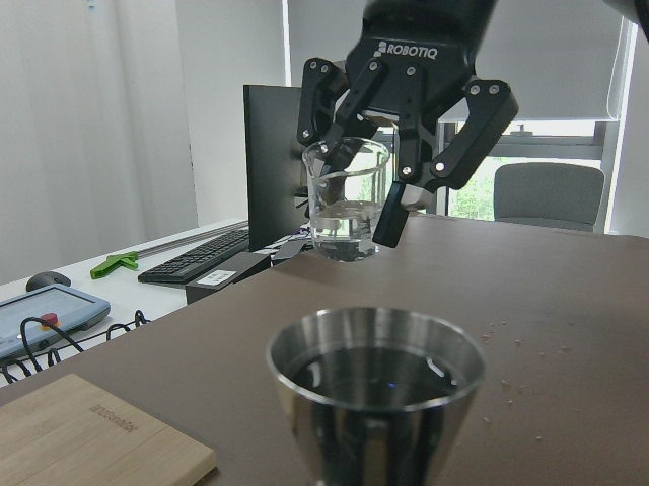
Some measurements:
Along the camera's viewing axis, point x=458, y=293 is 0.79 m out.
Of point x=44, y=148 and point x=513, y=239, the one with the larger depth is point x=44, y=148.
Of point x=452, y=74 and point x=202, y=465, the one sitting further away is point x=202, y=465.
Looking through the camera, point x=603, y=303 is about 0.73 m away.
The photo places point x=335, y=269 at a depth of 0.92 m.
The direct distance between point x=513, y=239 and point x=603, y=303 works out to 0.36 m.
